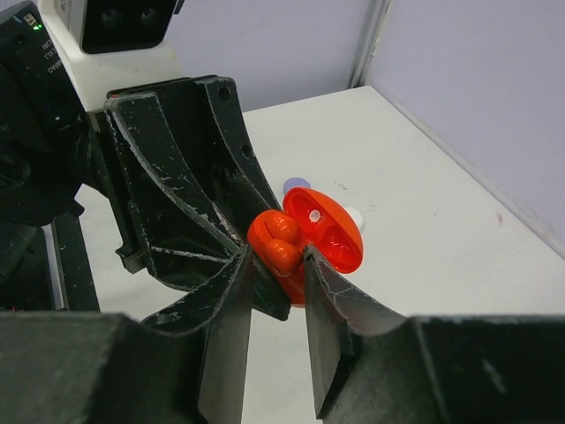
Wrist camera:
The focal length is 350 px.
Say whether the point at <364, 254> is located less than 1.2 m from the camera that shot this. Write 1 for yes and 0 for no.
1
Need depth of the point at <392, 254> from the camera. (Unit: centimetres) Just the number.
55.2
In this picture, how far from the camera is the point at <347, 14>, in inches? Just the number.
29.2
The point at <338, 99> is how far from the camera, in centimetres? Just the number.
80.9
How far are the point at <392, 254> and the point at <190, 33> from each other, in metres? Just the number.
0.524
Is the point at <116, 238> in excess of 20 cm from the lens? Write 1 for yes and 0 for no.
1
